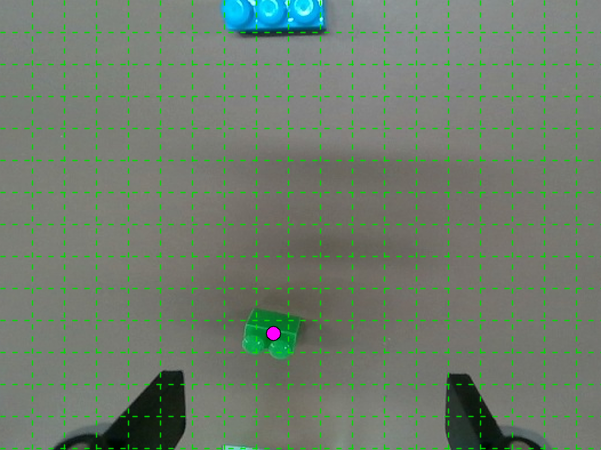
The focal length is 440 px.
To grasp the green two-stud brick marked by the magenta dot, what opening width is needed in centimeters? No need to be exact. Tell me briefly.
6 cm, roughly.
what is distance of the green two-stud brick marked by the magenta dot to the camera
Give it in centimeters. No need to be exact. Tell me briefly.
Looks like 53 cm.
